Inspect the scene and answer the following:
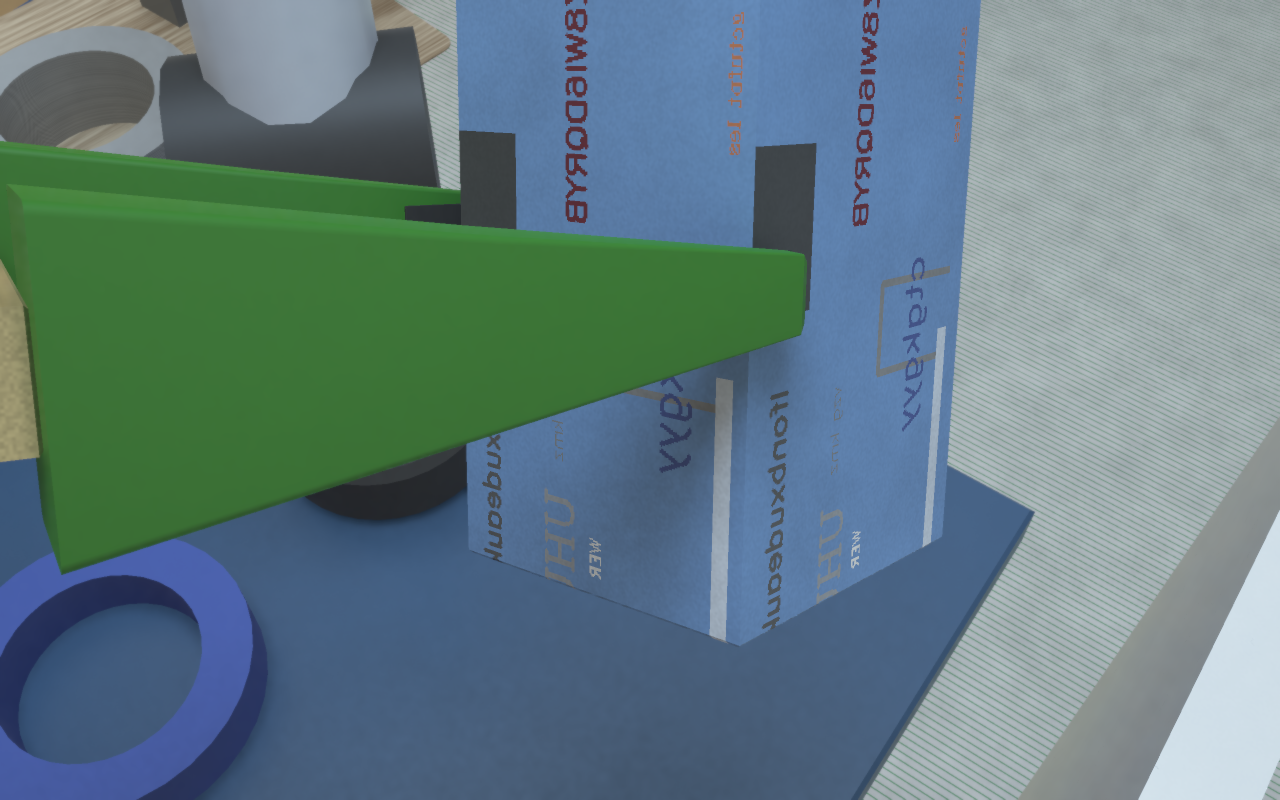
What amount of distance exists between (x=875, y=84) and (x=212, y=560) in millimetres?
377

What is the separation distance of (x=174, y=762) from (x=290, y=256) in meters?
0.370

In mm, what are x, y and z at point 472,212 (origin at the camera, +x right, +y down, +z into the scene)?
(-31, -34, 238)

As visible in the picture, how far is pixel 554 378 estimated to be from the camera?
17.0cm

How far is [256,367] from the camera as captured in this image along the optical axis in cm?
14.5

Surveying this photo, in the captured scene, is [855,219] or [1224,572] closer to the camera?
[855,219]

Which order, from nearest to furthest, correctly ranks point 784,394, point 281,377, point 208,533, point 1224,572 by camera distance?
point 281,377
point 784,394
point 1224,572
point 208,533

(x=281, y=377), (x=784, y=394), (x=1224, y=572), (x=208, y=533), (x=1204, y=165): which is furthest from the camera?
(x=1204, y=165)

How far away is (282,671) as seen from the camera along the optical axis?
1.663 feet

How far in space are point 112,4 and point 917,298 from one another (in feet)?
2.160

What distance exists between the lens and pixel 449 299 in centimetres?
15.8

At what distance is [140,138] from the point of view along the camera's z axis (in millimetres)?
615

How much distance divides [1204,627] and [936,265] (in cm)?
13.2

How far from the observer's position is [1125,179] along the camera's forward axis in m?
1.973

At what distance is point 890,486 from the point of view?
24.5cm

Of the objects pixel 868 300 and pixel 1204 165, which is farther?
pixel 1204 165

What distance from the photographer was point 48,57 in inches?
25.59

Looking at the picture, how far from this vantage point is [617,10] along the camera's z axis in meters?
0.207

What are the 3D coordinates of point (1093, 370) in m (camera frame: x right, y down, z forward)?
(0.617, -0.040, 1.758)

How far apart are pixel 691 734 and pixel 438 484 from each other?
0.145 m

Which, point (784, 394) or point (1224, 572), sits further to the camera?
point (1224, 572)

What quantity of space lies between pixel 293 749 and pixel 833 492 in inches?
12.92

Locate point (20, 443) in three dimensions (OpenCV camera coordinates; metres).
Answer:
(-0.067, 0.005, 0.139)
